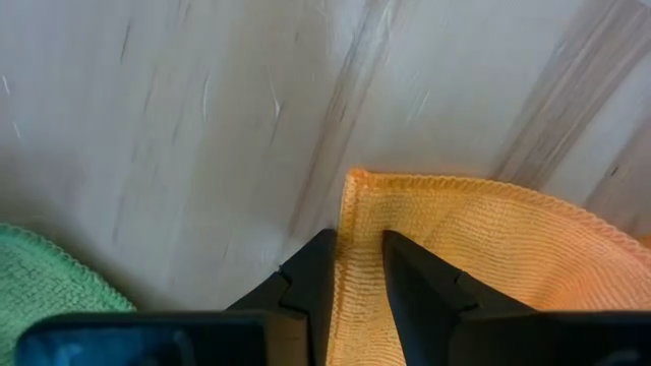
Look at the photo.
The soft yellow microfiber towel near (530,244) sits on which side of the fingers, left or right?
right
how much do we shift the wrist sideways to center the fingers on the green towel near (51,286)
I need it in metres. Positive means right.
-0.08
